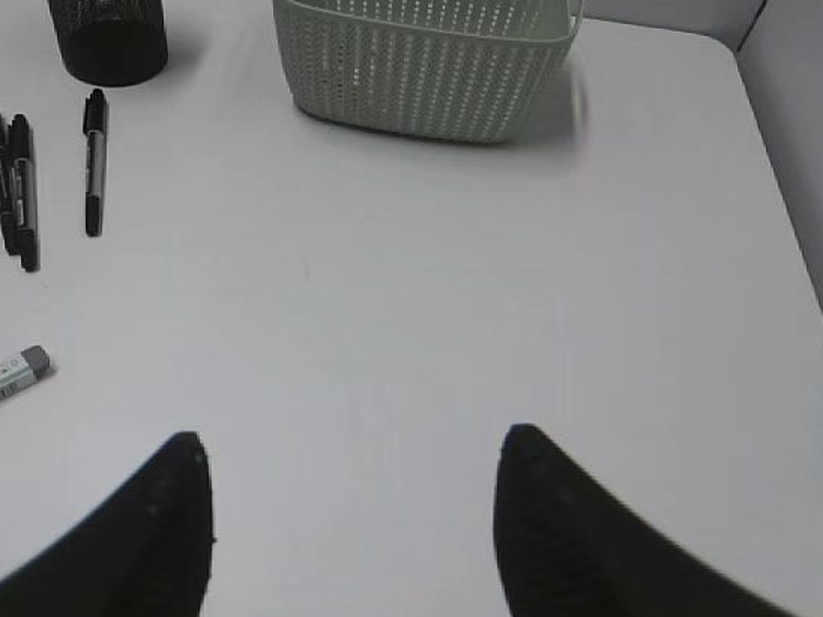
Q1. Give the end-effector-frame move to the basket located at (431,68), all three parts. [cm] Positive means right and up and forward.
A1. 5.3, 3.2, 39.3

Q2. How far left/right must the TCP travel to sit in line with the eraser located at (14,374), in cm? Count right as positive.
A2. -16.7

